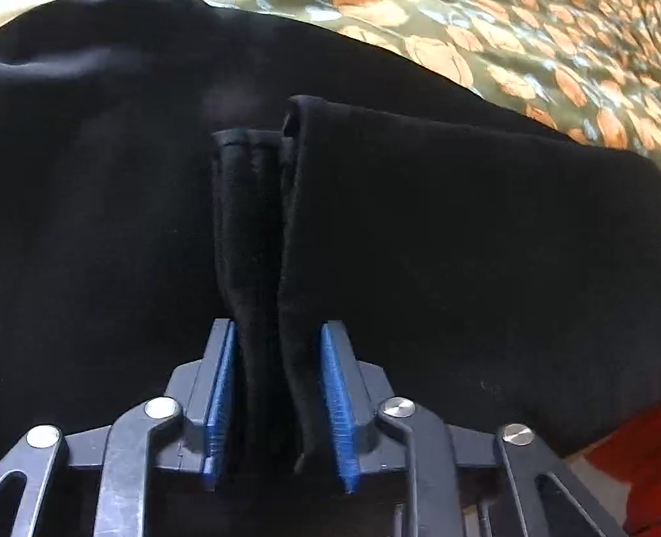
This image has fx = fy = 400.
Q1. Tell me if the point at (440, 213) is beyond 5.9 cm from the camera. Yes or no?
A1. yes

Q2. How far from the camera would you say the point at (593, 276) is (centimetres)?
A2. Maybe 17.1 cm.

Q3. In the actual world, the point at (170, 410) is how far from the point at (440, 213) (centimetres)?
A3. Straight line: 10.9 cm.

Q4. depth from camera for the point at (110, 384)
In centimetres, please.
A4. That's 10.5 cm.

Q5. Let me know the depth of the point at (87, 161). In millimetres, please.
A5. Close to 115 mm.

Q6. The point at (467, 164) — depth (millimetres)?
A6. The depth is 143 mm.

